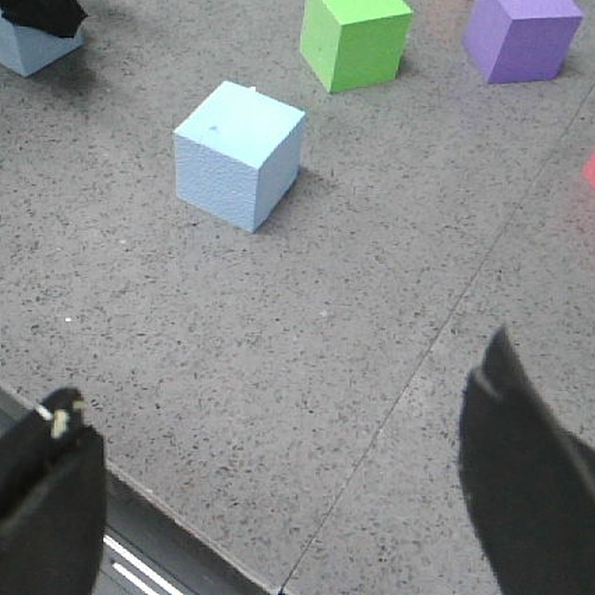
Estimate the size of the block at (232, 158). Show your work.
True size ~ 8.1 cm
Edges: (208, 210), (263, 95)
Size in pixels = sqrt((263 - 208)**2 + (210 - 95)**2) = 127 px
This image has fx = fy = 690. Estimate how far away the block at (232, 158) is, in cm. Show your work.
Depth = focal length * true size / size in pixels = 690 * 8.1 / 127 = 44.0 cm
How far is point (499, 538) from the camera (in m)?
0.099
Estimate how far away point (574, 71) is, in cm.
58.5
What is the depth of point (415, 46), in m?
0.592
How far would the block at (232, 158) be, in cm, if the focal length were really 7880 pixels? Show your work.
Depth = focal length * true size / size in pixels = 7880 * 8.1 / 127 = 502.6 cm
